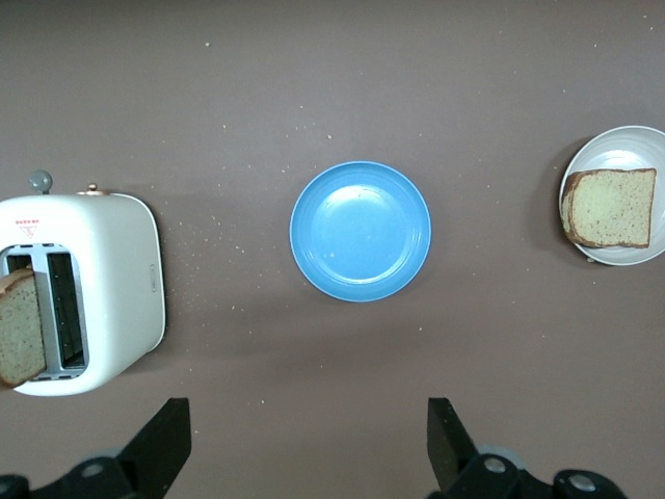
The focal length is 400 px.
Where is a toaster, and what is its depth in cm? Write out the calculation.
Position in the image: (88, 243)
Edges: (73, 194), (92, 387)
Size in the image = √((92 - 73)² + (387 - 194)²) = 194 px
Real size ≈ 21.3 cm
Depth = focal length · real size / size in the image = 400 · 21.3 / 194 = 43.9 cm
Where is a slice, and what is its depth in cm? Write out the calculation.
Position in the image: (606, 203)
Edges: (607, 247), (609, 170)
Size in the image = √((609 - 607)² + (247 - 170)²) = 77 px
Real size ≈ 10.8 cm
Depth = focal length · real size / size in the image = 400 · 10.8 / 77 = 56.1 cm
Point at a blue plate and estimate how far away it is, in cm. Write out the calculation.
Position in the image: (361, 228)
Edges: (290, 231), (430, 231)
Size in the image = 430 - 290 = 140 px
Real size ≈ 19.9 cm
Depth = focal length · real size / size in the image = 400 · 19.9 / 140 = 56.9 cm
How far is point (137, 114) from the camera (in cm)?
56.1
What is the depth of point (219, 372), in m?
0.612
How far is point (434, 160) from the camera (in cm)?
58.2
